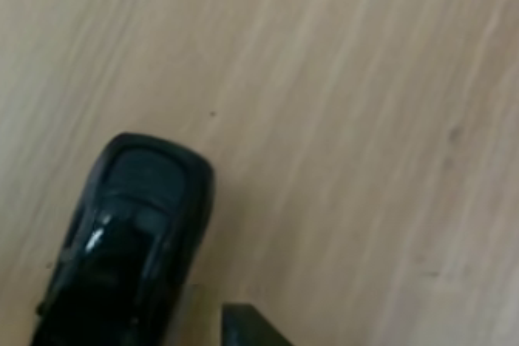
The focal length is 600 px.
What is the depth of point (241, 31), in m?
0.151
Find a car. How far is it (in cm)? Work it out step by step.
Position in the image: (121, 286)
Endpoints: (54, 267), (171, 310)
Span in pixels = sqrt((171 - 54)^2 + (310 - 267)^2) = 125 px
Actual span ≈ 2.7 cm
Depth = focal length * actual span / span in pixels = 600 * 2.7 / 125 = 13.0 cm
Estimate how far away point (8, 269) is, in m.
0.148
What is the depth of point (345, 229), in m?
0.142
